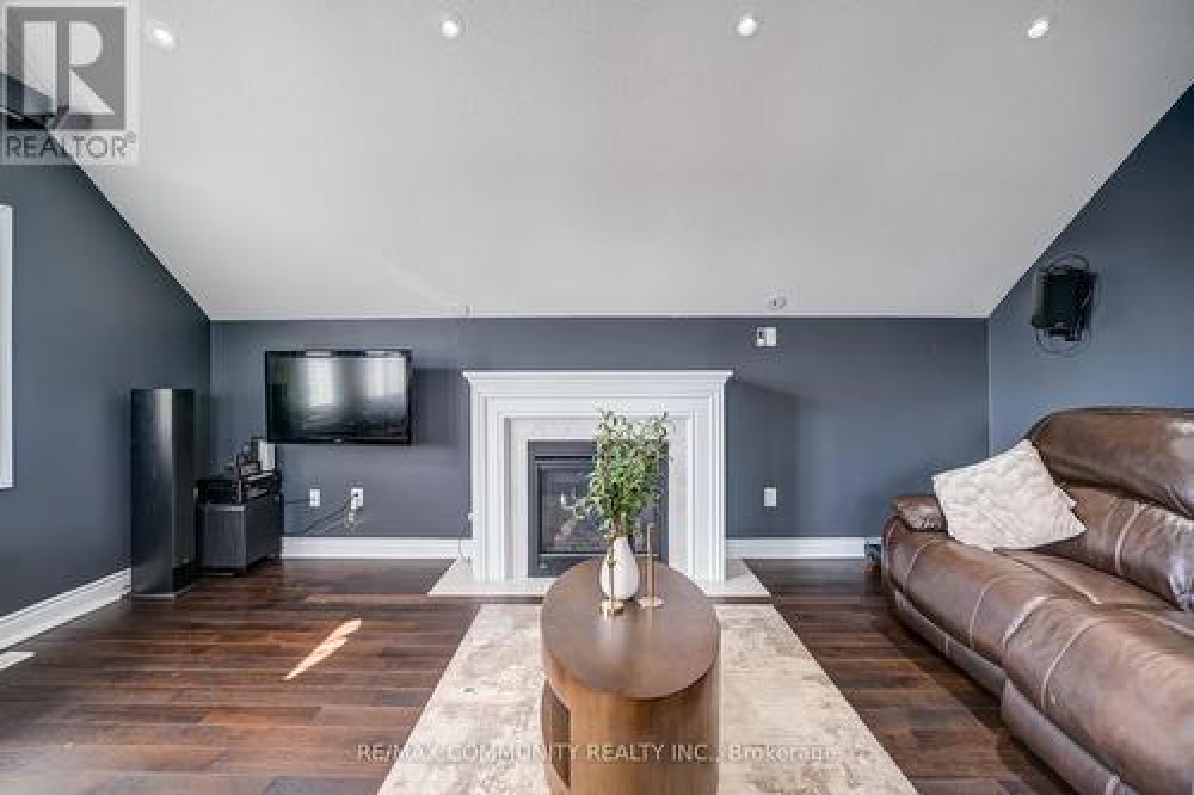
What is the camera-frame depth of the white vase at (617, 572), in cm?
186.5
